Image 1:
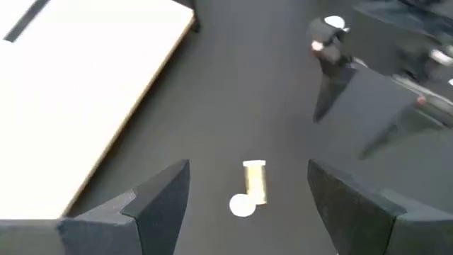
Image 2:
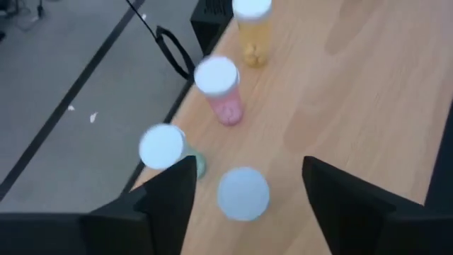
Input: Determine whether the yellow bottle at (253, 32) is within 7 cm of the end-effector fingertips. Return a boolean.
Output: false
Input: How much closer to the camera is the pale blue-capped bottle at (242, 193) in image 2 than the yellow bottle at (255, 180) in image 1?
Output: 24.5 cm
